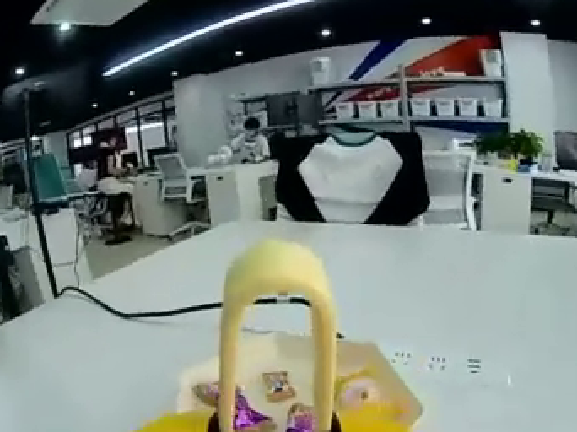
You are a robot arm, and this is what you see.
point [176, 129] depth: 539.5 cm.
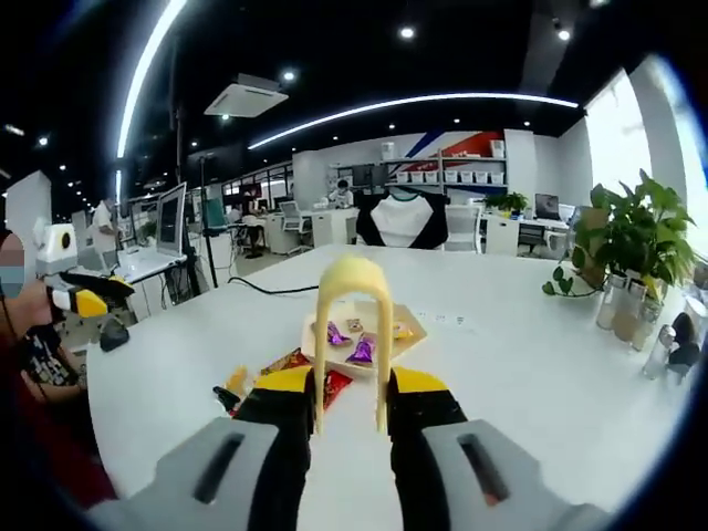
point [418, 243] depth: 106.3 cm.
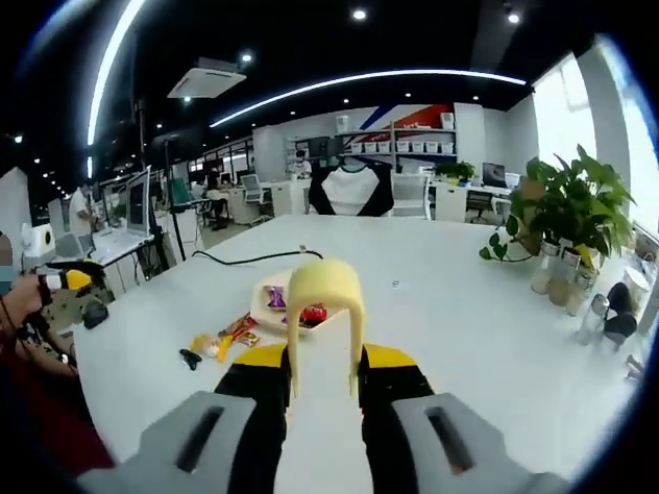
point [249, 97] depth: 361.0 cm.
